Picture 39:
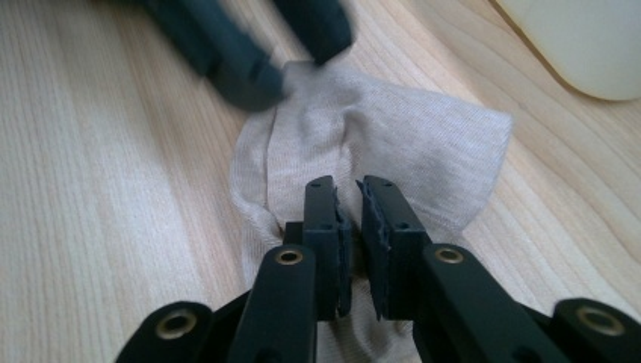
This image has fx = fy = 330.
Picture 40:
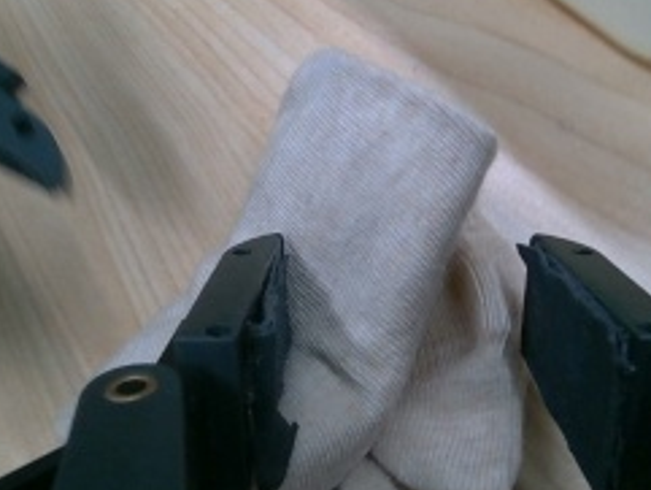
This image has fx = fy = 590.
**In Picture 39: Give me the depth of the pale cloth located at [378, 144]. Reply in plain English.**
The pale cloth located at [378, 144] has a depth from the camera of 9.5 centimetres.

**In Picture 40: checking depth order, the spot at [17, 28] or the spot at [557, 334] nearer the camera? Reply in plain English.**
Measured from the camera, the closer of the spot at [17, 28] and the spot at [557, 334] is the spot at [557, 334].

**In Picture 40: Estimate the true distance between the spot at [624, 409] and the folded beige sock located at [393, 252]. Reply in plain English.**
Measured in 3D, the distance from the spot at [624, 409] to the folded beige sock located at [393, 252] is 3.5 centimetres.

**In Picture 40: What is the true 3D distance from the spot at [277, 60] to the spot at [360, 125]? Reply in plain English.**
The spot at [360, 125] lies at a distance from the spot at [277, 60] of about 8.5 centimetres.

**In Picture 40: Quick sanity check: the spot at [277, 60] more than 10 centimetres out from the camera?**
Yes

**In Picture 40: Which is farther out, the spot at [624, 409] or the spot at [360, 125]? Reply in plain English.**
Of the spot at [624, 409] and the spot at [360, 125], the one farther from the camera is the spot at [360, 125].

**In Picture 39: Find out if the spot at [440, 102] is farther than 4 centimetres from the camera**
Yes

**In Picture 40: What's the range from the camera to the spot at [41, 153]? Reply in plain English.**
The camera sees the spot at [41, 153] at a depth of 10.6 centimetres.

